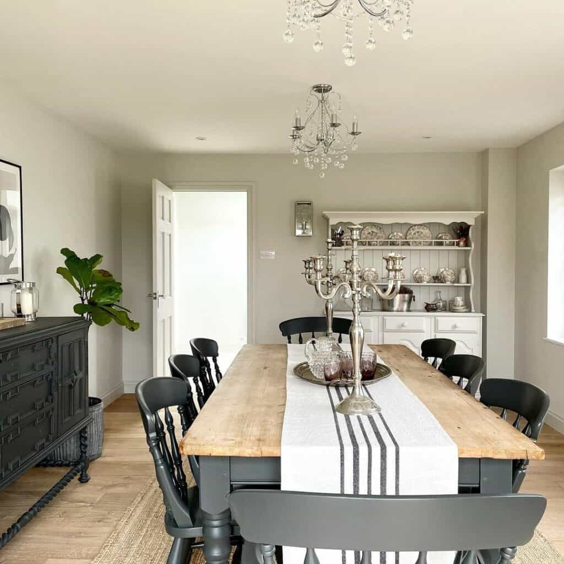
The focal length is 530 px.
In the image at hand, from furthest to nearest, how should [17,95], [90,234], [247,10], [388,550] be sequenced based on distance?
1. [90,234]
2. [17,95]
3. [247,10]
4. [388,550]

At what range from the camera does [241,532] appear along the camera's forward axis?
1.10 meters

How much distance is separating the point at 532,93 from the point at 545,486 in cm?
252

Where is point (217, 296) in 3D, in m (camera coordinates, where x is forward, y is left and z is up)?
(7.59, 0.91, -0.20)

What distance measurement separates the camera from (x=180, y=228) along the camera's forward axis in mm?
7641

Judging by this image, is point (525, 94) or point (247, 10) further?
point (525, 94)

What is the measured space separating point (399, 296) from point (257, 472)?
12.5ft

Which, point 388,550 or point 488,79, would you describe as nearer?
point 388,550

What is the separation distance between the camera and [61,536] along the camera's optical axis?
105 inches

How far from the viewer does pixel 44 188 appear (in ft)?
12.8

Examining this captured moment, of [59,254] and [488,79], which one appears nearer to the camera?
[488,79]

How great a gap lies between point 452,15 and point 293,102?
149cm

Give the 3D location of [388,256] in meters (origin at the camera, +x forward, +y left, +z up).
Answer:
(1.82, -0.36, 0.09)

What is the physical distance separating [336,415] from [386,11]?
1.41m

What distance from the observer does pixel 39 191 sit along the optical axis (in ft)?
12.5

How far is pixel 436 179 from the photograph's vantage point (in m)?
5.43

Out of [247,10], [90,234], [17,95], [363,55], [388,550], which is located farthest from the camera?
[90,234]

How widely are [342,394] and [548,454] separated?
8.03 feet

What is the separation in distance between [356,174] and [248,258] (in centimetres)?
141

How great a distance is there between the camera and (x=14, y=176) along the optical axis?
3.44 metres

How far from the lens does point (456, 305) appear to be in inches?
205

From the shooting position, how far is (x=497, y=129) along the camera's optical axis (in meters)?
4.45

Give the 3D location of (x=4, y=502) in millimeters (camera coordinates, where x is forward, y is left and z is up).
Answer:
(3043, 1588, -1261)
